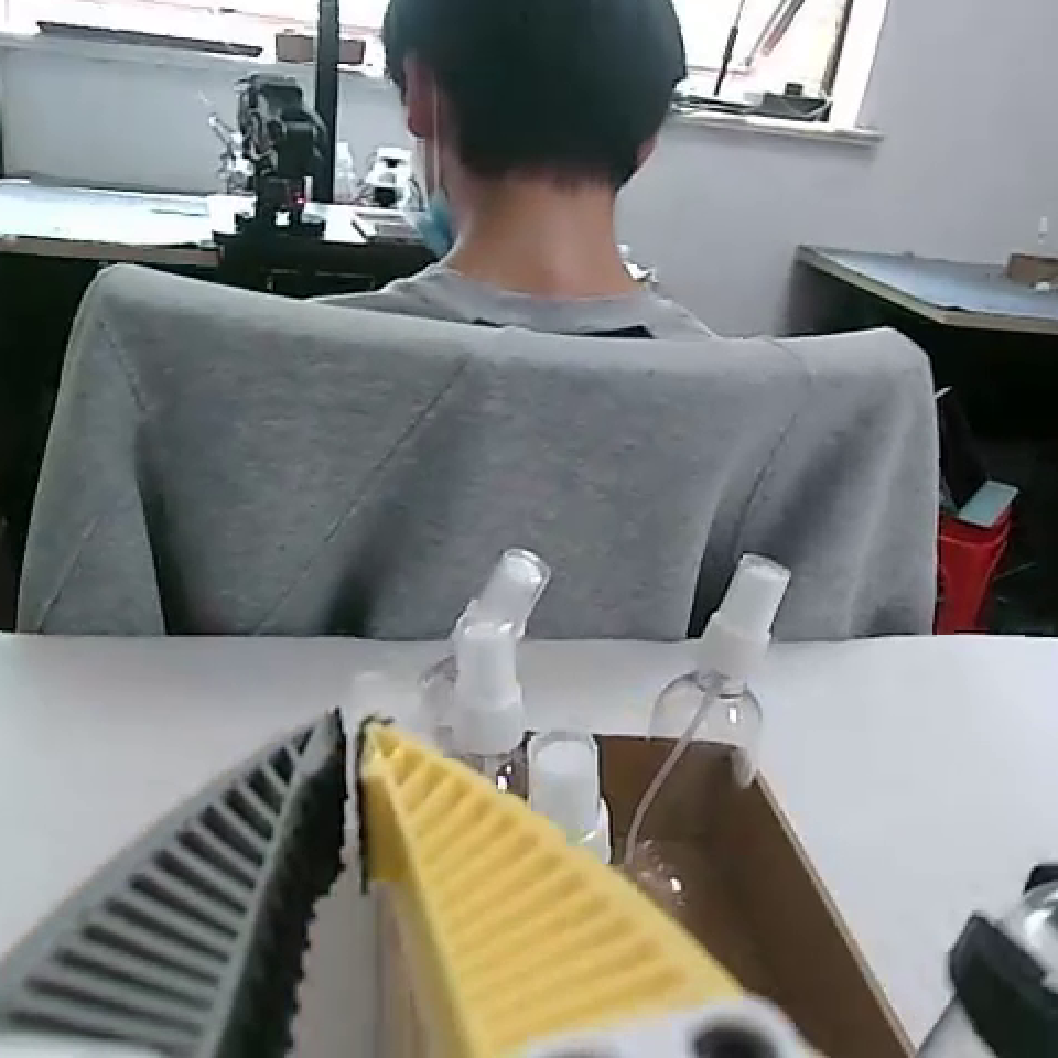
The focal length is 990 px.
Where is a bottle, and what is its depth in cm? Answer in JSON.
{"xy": [486, 715], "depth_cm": 29.9}
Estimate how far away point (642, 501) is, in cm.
54.9
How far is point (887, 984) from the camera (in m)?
0.372
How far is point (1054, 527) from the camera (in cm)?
198.0
